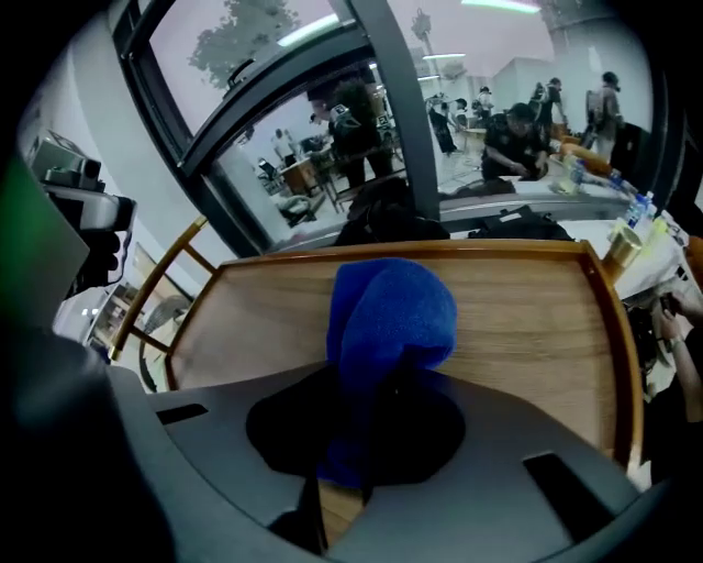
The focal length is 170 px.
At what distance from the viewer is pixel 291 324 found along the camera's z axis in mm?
166

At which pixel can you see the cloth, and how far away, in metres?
(389, 313), 0.085 metres

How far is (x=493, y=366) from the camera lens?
79mm

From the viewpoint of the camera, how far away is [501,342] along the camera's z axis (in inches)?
3.33

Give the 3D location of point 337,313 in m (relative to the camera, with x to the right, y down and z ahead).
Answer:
(-0.014, 0.022, 0.112)

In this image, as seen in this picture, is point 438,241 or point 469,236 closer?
point 438,241

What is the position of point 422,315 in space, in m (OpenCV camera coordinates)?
(0.033, 0.017, 0.080)

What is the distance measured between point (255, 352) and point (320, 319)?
91mm

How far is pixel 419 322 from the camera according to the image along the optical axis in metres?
0.08

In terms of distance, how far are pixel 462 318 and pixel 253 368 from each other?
20.3 cm

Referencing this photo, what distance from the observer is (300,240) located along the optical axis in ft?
2.84

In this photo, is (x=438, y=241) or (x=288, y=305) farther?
(x=288, y=305)

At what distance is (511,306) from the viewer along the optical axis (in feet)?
0.31

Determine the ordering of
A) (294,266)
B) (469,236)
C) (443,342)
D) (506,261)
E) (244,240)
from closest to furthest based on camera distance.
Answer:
(443,342) < (506,261) < (294,266) < (469,236) < (244,240)

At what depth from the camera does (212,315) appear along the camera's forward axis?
25.8cm

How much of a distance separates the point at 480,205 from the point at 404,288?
0.71 metres

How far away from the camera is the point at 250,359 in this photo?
0.520 ft

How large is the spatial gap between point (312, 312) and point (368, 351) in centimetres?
9.8
